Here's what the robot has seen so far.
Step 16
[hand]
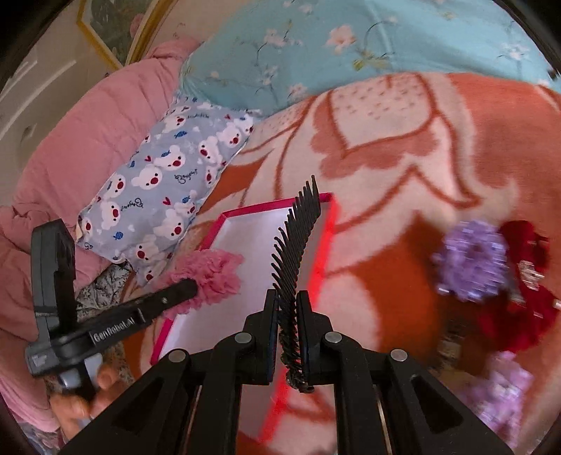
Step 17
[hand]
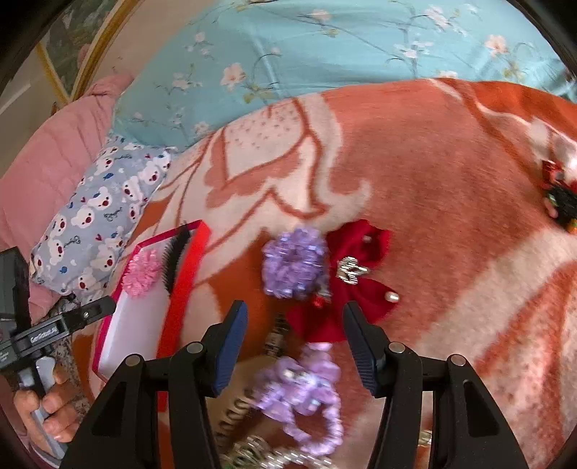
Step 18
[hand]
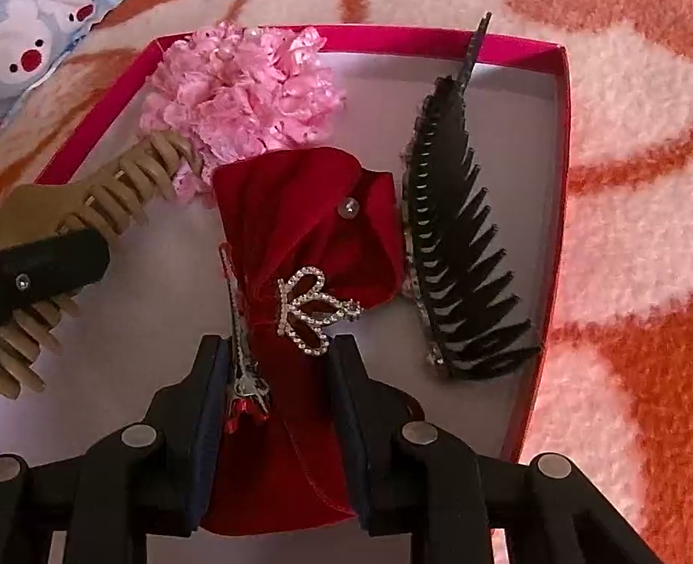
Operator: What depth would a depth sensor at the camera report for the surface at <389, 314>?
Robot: 13.9 centimetres
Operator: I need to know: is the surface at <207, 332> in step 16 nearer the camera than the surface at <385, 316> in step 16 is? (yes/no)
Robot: no
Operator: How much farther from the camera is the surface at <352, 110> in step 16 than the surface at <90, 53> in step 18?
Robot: 5.9 centimetres
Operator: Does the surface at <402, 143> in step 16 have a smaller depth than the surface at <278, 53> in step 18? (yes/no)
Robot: no
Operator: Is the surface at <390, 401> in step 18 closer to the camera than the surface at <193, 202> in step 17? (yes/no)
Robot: yes
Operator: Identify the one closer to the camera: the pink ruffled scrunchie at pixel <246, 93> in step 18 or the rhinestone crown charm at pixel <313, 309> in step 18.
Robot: the rhinestone crown charm
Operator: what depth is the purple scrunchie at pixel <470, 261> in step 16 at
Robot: 13.2 centimetres
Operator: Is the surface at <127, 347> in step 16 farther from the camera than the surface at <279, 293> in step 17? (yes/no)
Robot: yes
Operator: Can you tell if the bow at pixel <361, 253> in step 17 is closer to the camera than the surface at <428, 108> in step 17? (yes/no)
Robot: yes
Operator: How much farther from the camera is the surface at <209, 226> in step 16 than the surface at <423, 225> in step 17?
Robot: 24.1 centimetres
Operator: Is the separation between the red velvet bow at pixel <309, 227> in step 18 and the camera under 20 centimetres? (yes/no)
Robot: yes
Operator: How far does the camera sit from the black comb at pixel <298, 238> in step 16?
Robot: 13.1 centimetres
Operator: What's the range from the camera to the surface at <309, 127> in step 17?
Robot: 35.6 centimetres
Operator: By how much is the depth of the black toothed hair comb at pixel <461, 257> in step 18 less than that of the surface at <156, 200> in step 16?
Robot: 29.0 centimetres
